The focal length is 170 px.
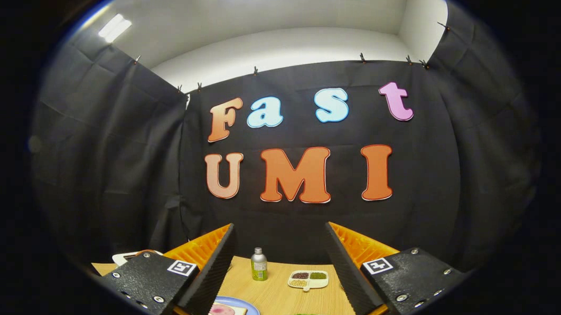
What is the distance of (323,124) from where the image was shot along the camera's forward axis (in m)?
0.927

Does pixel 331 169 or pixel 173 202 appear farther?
pixel 173 202

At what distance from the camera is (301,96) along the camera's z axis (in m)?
1.034

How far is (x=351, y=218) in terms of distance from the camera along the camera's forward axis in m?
0.754

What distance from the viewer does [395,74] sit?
0.856 metres

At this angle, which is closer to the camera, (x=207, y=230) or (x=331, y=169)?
(x=331, y=169)

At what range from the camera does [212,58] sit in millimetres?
1952

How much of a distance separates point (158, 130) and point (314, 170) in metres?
1.216

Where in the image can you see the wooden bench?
(277, 295)

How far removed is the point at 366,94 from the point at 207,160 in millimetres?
1154

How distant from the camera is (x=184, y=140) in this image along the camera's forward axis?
4.267ft

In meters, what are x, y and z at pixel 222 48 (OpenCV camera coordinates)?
(-0.874, -1.862, 1.979)

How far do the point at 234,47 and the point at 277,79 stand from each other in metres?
1.469

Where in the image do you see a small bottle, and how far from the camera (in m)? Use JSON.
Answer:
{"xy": [258, 264], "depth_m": 0.539}

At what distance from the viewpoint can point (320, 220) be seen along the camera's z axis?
31.55 inches

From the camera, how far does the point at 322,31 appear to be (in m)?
1.587

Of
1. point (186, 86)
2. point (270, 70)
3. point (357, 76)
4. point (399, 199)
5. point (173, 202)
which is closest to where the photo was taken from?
point (399, 199)

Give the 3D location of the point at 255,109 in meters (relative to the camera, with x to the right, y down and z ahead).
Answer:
(-0.166, -0.372, 1.122)

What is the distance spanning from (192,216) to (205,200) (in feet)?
0.662
